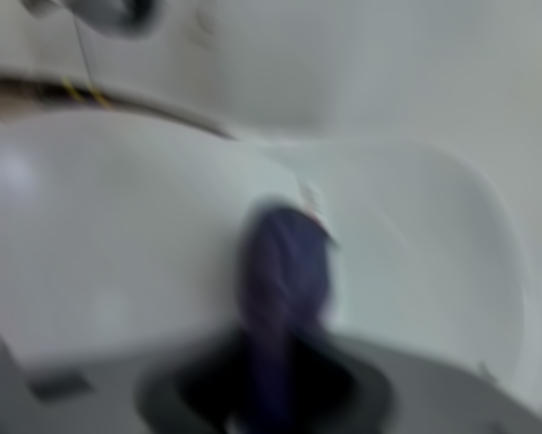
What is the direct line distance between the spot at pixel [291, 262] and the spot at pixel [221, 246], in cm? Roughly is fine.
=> 5
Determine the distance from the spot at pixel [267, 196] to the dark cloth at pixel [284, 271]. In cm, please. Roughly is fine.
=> 9
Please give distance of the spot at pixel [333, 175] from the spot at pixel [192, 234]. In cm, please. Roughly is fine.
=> 17
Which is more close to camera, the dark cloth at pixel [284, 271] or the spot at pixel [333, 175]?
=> dark cloth at pixel [284, 271]
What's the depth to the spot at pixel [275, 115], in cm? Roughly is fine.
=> 71
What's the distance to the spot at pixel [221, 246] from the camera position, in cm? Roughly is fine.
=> 14
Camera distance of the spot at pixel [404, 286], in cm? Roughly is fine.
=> 17
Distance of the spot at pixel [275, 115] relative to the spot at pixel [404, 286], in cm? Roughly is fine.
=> 71
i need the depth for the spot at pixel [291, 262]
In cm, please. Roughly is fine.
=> 11
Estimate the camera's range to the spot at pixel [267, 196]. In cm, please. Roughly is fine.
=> 18
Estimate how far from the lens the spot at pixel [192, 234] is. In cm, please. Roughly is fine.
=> 13
